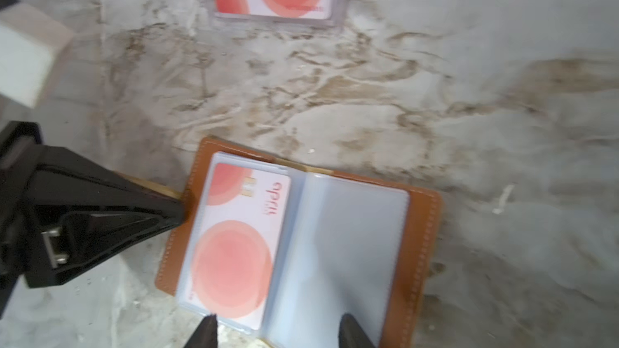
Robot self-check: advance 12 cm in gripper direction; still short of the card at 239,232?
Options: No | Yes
No

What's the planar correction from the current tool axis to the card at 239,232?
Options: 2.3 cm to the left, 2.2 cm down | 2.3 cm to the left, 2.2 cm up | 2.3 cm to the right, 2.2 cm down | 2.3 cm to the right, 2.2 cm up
2.3 cm to the left, 2.2 cm down

